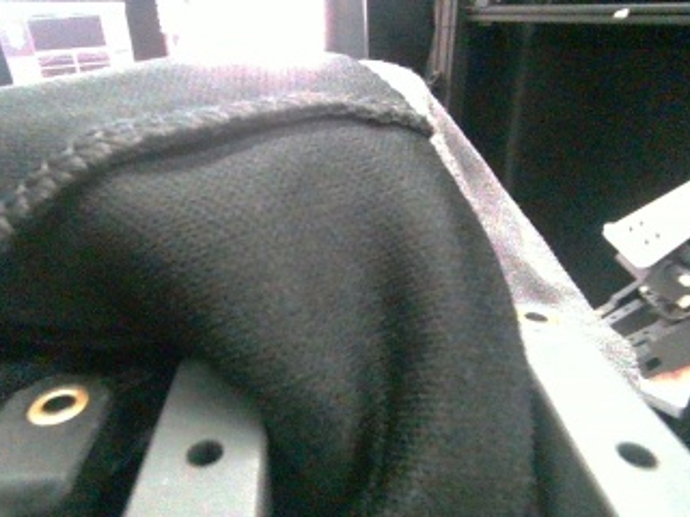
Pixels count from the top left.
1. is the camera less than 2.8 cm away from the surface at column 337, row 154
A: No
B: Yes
A
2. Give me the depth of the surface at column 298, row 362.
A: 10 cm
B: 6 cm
B
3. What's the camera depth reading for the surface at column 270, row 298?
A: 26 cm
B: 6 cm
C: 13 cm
B
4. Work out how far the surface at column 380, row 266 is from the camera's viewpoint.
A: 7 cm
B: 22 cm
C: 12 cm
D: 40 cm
A
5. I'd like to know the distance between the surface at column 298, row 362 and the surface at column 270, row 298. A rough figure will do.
1 cm
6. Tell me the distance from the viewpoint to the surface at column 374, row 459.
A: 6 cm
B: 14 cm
A
